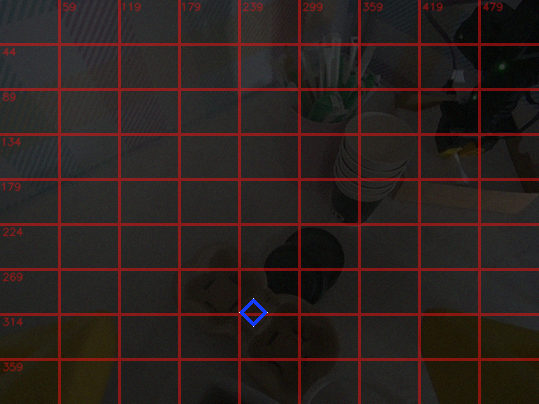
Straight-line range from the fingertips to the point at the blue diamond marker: 0.32 metres.
